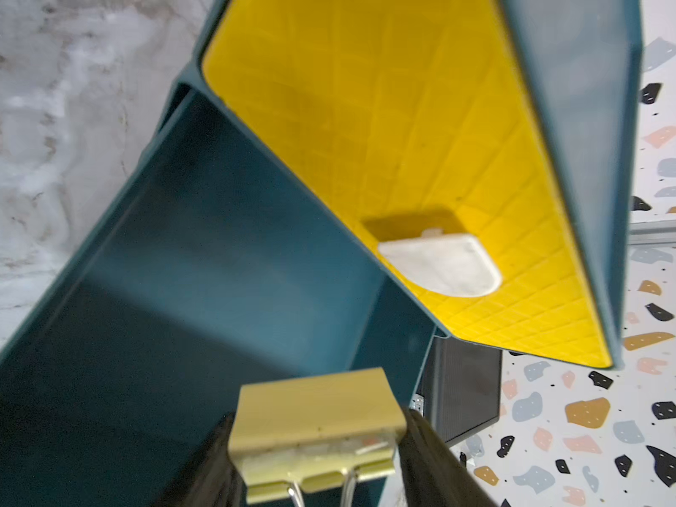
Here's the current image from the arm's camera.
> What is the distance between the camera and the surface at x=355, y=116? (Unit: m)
Approximately 0.070 m.
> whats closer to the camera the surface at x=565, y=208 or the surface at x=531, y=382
The surface at x=565, y=208 is nearer the lens.
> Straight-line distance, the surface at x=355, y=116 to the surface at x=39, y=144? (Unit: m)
I get 0.205 m.
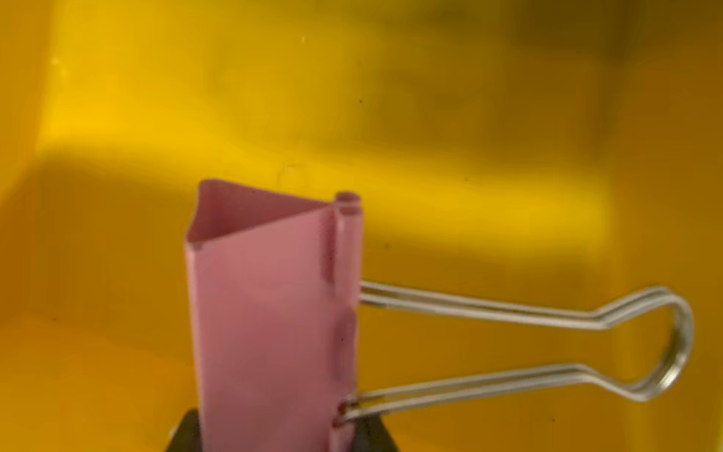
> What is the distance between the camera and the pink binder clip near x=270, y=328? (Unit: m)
Approximately 0.081 m.
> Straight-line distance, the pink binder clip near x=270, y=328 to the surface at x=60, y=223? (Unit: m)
I get 0.121 m.
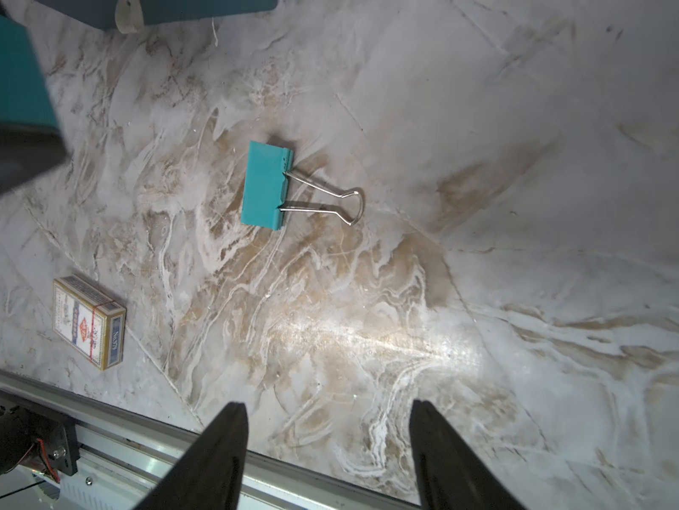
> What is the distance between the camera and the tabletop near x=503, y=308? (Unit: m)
Approximately 0.159 m.
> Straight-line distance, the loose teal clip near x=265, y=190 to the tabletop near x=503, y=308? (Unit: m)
I get 0.156 m.
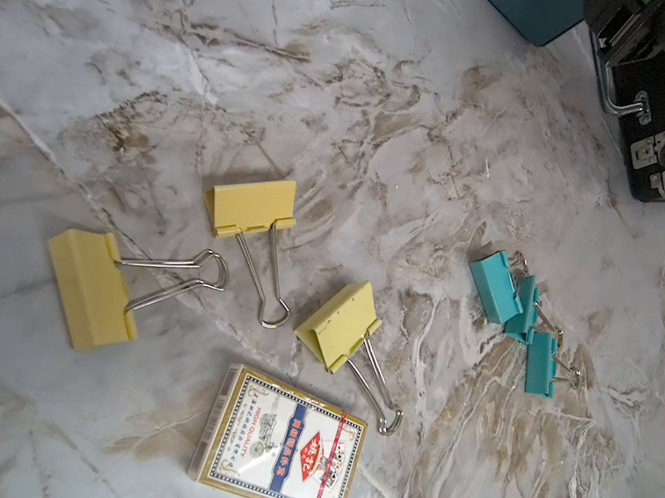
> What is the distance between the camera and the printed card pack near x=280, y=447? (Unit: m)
Approximately 0.229 m.
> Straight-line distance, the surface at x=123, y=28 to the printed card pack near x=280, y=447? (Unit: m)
I get 0.223 m.
